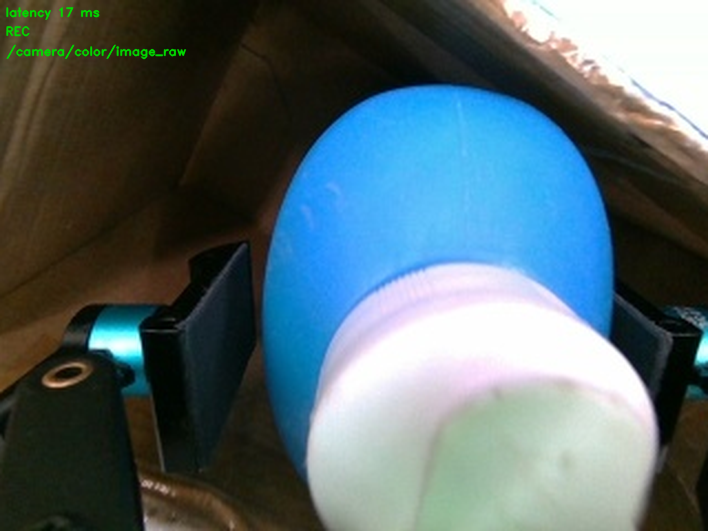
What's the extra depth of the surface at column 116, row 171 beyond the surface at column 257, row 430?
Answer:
33 mm
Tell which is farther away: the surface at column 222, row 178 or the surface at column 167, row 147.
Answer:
The surface at column 222, row 178
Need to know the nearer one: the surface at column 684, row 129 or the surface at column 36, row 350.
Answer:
The surface at column 684, row 129
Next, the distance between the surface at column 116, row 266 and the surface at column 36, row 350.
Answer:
43 mm
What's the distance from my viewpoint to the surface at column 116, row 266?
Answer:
136 mm
